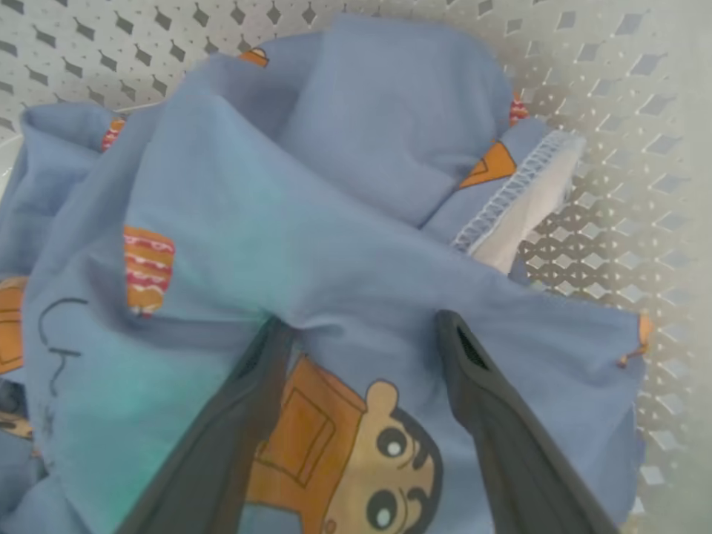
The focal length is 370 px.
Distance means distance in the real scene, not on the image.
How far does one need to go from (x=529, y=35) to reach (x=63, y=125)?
0.15m

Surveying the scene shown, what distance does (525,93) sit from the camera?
11.9cm

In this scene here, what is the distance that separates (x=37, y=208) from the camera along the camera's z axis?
126 mm

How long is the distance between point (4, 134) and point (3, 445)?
0.348 feet

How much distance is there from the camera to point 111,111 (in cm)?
12.8

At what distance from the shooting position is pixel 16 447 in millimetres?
125

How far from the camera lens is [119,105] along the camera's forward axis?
0.13 meters

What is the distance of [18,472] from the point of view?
12.3 centimetres

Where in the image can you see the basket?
(605, 89)

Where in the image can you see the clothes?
(317,221)

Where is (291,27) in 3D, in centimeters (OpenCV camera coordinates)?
(-2.1, -7.6, 11.4)

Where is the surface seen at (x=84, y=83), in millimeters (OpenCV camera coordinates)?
(-87, -59, 116)

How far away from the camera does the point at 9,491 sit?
4.72 inches

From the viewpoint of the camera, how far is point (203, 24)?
110 mm
